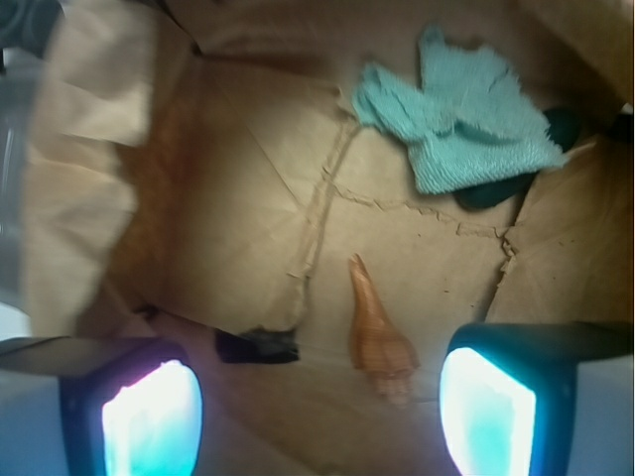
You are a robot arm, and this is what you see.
Calculate the distance from pixel column 377, row 151 to pixel column 192, row 92. Measure in cm. A rough figure will do. Number only. 11
Would you say pixel column 150, row 206 lies more than 31 cm from where the camera is? no
the depth at pixel column 302, row 275? Measure in cm. A rough figure will do. Number only. 19
